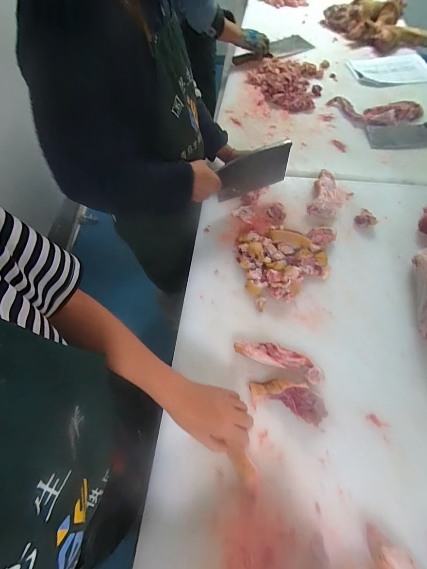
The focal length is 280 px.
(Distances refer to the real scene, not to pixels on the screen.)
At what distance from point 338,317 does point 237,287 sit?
235 mm

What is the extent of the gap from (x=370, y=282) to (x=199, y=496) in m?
0.556

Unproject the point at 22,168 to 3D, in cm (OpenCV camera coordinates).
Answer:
(-41.6, -25.3, 61.1)

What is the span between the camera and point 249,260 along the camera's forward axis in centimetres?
67.4

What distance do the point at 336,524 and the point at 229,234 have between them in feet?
1.999

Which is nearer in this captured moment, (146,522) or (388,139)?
(146,522)

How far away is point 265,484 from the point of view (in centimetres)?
48.6

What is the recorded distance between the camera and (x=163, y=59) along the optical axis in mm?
465

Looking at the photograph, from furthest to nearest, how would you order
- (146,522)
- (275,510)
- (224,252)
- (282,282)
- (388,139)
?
(388,139), (224,252), (282,282), (275,510), (146,522)

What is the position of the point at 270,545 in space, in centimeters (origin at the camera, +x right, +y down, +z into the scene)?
(8.9, 41.0, 44.1)

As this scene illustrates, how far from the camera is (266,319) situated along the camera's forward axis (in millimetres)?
622

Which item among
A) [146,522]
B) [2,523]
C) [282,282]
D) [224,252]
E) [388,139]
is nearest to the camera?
[2,523]

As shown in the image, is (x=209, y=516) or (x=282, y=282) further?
(x=282, y=282)

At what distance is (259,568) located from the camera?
1.407ft

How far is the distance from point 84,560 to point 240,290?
1.673 ft

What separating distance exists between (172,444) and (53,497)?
25.4 cm

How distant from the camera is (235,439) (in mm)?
465

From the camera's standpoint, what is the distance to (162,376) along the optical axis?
45.8cm

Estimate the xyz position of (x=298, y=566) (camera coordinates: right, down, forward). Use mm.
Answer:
(129, 429, 426)

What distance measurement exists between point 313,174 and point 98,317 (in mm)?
688

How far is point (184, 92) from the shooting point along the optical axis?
53.4 cm

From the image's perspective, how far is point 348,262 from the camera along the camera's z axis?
685 mm

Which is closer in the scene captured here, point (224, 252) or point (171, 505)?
point (171, 505)
